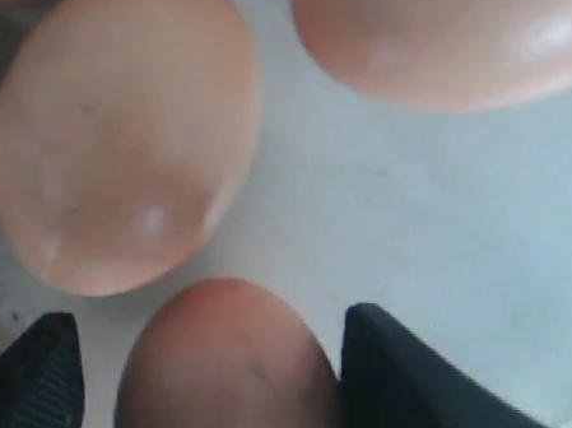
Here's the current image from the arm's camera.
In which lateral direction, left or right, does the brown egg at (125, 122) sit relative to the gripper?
left
